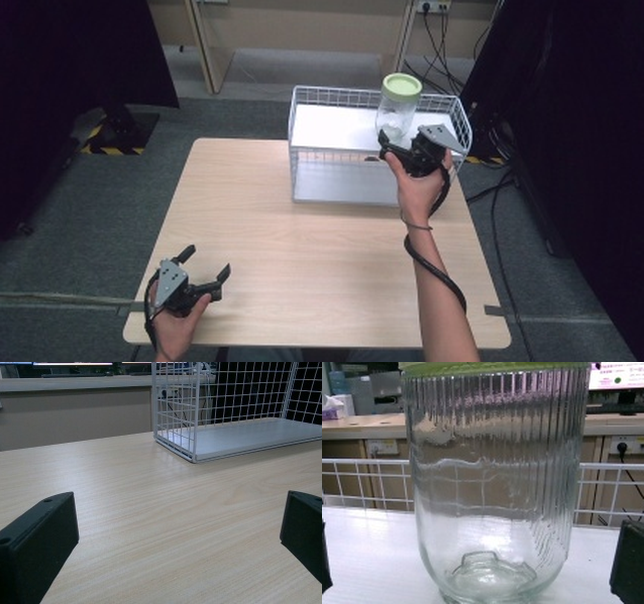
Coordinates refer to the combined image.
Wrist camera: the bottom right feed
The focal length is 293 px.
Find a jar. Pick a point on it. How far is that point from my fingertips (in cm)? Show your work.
Where the fingertips would meet: pixel (464, 524), depth ≈ 11.2 cm
Jar: pixel (497, 492), depth ≈ 11.9 cm
Forward = object depth − fingertip depth = 11.9 − 11.2 = 0.7 cm
Right of the fingertips ≈ 1.4 cm
Down from the fingertips ≈ -1.2 cm
Distance = √(forward² + right² + down²) = √(0.7² + 1.4² + (-1.2)²) = 2.0 cm
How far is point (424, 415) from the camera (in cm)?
12.1
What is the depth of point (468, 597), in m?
0.144
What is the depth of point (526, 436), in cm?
11.0
